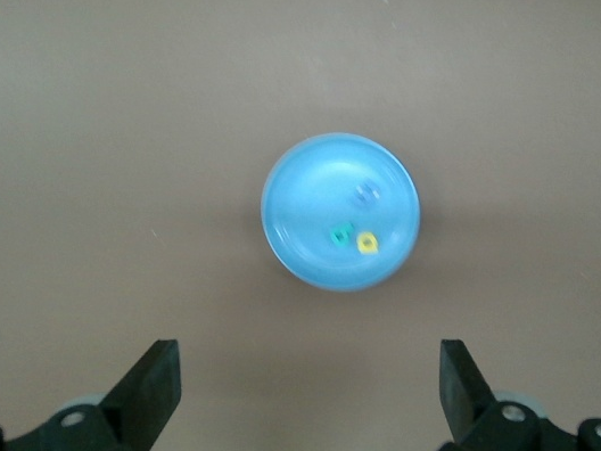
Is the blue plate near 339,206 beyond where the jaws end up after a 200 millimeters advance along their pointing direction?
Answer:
Yes
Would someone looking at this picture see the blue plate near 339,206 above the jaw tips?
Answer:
Yes
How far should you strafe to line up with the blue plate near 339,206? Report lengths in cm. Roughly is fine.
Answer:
Right 1 centimeter
